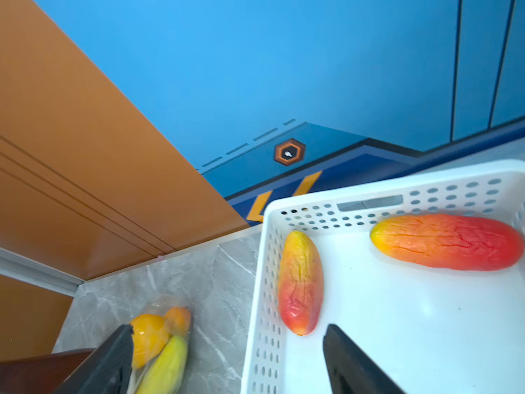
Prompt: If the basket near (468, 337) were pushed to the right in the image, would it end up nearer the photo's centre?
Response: No

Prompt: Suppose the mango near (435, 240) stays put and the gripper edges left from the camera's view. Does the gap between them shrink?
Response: No

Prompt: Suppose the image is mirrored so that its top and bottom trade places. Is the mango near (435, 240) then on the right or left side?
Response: Right

